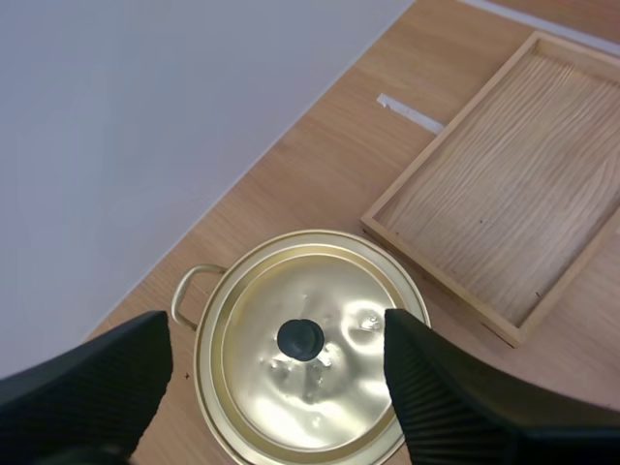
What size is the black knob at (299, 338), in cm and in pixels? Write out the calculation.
Actual size ~ 2.5 cm
Opposite edges: (292, 357), (308, 320)
Size in pixels = sqrt((308 - 292)**2 + (357 - 320)**2) = 40 px
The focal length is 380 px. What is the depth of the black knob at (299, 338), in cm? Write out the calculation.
Distance = focal length * actual size / size in pixels = 380 * 2.5 / 40 = 23.8 cm
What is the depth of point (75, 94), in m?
0.250
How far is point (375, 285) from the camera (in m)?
0.268
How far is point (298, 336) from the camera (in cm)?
23.8
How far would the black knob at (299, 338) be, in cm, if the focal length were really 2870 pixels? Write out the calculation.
Distance = focal length * actual size / size in pixels = 2870 * 2.5 / 40 = 179.4 cm
